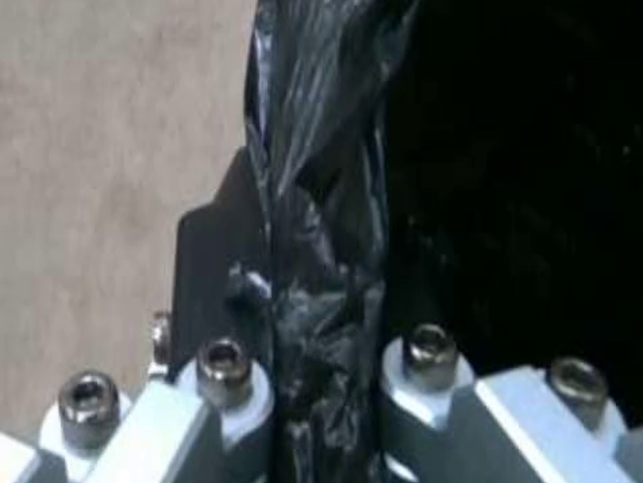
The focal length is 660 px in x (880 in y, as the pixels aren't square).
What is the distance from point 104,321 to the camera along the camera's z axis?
1.551 feet

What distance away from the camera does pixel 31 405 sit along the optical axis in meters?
0.443

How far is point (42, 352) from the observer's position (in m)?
0.461

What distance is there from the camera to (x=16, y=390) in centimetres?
44.8

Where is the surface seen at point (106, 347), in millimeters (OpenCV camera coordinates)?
(-156, 58, 465)

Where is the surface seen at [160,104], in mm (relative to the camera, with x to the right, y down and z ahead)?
(-140, -89, 563)

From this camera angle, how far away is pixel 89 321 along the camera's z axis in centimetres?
47.3

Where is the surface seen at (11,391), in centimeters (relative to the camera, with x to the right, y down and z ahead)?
(-22.1, 8.2, 44.8)

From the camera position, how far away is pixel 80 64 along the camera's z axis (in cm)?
58.3

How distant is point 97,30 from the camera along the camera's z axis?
1.976 feet

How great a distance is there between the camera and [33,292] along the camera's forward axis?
481 millimetres

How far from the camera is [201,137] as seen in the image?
548 millimetres
